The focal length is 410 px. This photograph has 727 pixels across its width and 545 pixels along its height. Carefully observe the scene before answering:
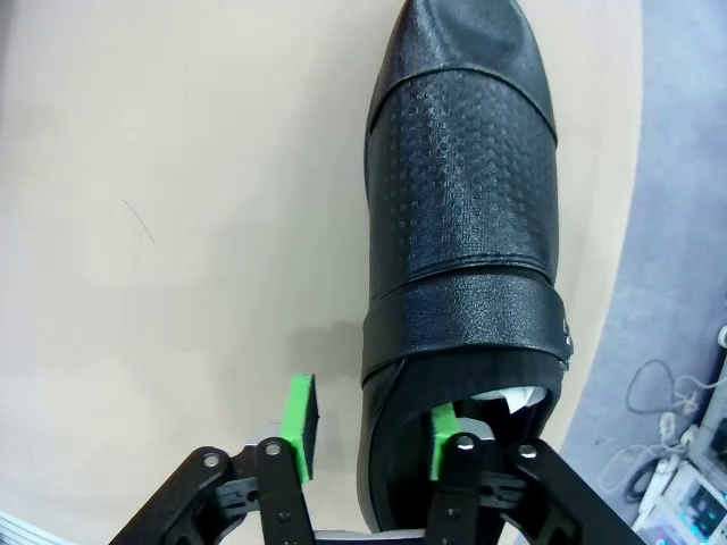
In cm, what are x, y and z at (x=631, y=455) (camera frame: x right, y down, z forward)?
(113.5, 74.2, 138.1)

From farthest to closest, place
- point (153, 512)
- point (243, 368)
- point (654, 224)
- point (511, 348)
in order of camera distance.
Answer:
point (654, 224) > point (243, 368) > point (511, 348) > point (153, 512)

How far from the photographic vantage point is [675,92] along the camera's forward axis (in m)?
1.015

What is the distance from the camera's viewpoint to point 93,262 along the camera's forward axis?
18.9 cm

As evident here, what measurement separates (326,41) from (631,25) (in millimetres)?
178

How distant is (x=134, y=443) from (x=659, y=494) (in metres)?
2.225

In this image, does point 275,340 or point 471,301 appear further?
point 275,340

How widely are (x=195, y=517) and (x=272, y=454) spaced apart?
26 millimetres

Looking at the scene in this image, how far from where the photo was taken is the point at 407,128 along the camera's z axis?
14.1cm

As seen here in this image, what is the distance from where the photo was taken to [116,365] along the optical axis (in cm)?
20.5

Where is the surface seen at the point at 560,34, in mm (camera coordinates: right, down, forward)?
(104, -131, 174)

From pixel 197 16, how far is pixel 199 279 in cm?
13.4

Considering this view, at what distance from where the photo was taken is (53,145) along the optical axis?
17.0 centimetres

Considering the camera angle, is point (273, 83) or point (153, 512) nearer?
point (153, 512)

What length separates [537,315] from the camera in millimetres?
113

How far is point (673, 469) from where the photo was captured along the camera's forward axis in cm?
141.0

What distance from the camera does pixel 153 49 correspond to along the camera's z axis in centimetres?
16.3
